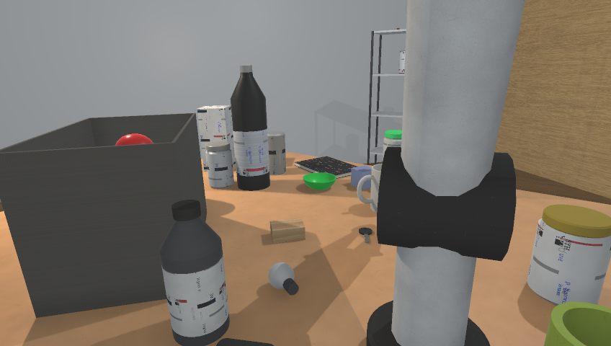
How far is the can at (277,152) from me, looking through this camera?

100.4 cm

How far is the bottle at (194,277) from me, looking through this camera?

37.3 cm

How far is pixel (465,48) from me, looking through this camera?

21.6 cm

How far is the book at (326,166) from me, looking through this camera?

105.8 cm

